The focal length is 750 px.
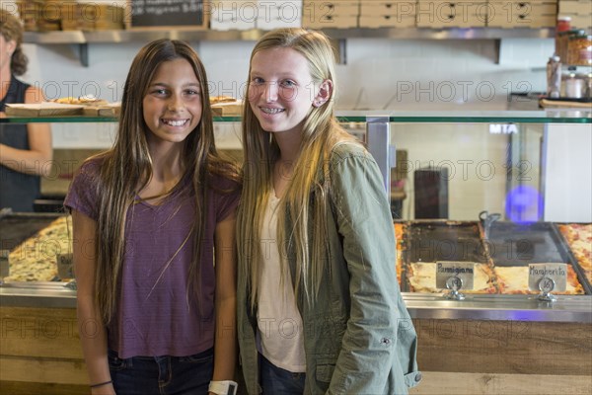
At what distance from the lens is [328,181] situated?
62.6 inches

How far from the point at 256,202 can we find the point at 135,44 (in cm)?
365

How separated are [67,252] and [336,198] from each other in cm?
100

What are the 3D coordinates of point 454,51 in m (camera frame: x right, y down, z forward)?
(1.03, -0.95, 4.89)

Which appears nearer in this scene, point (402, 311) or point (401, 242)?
point (402, 311)

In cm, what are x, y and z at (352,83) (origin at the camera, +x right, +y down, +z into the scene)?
(38, -76, 498)

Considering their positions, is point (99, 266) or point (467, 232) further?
point (467, 232)

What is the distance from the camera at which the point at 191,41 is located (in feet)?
15.9

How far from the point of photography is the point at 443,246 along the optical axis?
2219 mm

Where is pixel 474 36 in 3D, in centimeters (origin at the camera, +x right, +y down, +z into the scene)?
(106, -96, 444)

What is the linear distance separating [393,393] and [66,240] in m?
1.19

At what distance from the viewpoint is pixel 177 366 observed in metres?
1.79

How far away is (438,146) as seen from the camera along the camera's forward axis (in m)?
3.03

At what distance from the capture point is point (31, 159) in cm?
254

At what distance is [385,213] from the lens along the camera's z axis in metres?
1.59

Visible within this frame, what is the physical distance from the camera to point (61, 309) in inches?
82.6

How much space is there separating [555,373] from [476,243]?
1.52 feet

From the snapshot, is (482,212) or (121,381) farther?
(482,212)

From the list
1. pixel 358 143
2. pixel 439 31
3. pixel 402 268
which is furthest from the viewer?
pixel 439 31

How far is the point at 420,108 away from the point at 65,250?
1.32m

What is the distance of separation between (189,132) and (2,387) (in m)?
1.02

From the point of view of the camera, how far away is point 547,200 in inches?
102

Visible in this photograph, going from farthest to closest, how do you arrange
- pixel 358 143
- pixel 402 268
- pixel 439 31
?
pixel 439 31
pixel 402 268
pixel 358 143
